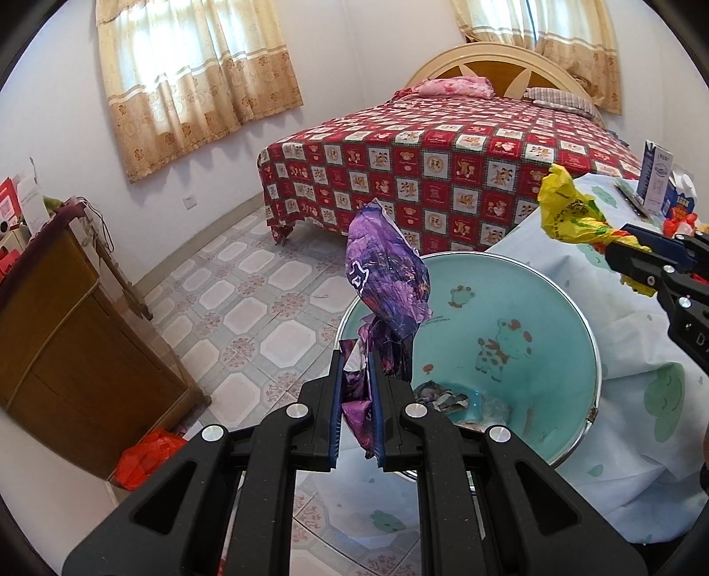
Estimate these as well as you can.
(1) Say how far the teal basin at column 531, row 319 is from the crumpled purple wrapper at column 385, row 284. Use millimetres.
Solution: 200
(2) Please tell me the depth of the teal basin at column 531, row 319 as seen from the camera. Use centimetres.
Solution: 24.4
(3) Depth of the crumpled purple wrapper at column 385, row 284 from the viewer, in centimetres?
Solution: 14.4
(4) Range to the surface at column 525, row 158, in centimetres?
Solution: 51.9
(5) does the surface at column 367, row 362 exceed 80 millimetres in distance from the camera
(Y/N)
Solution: Y
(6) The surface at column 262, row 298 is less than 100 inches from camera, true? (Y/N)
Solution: Y
